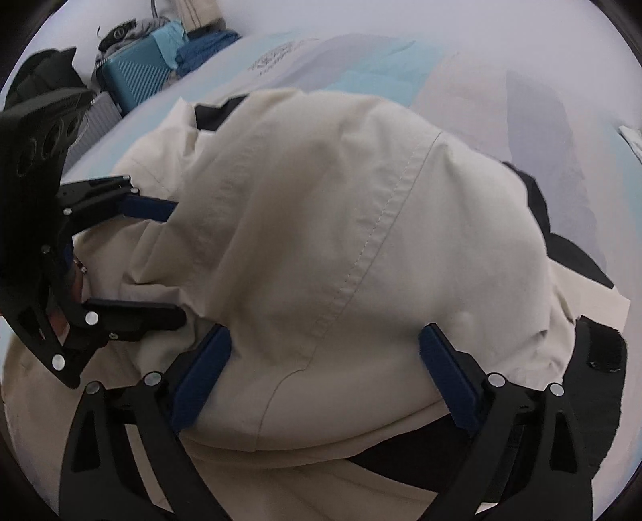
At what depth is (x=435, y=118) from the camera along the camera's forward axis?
273 millimetres

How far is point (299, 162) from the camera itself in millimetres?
108

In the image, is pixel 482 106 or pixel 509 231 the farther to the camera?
pixel 482 106

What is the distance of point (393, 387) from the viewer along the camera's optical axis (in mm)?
96

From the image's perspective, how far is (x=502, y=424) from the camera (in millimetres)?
44

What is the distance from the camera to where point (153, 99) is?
1.696 feet

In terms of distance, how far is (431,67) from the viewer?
13.54 inches

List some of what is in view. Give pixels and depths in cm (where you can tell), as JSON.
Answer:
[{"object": "sheet", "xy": [277, 56], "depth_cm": 44.7}, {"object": "teal suitcase", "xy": [137, 76]}]

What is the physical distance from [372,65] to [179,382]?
0.541 meters

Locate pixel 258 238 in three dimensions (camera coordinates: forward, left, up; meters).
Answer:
(0.108, 0.030, 0.011)

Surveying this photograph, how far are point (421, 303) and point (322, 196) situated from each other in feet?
0.213

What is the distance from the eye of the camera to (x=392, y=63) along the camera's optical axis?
1.198ft

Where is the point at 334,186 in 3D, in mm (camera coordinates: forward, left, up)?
(110, -4, 35)

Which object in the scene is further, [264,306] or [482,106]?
[482,106]

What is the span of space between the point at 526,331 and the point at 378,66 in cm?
49.7

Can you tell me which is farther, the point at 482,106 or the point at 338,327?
the point at 482,106

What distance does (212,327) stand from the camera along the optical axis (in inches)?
3.95

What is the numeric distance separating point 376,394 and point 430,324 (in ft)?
0.126
